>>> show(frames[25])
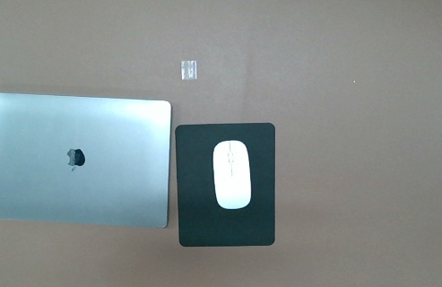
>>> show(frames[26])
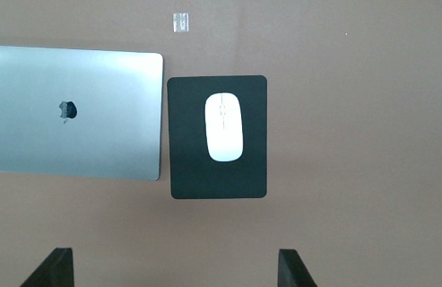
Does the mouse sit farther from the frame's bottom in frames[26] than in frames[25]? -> yes
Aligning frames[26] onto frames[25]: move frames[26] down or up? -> down
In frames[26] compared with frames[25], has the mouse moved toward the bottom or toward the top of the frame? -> toward the top
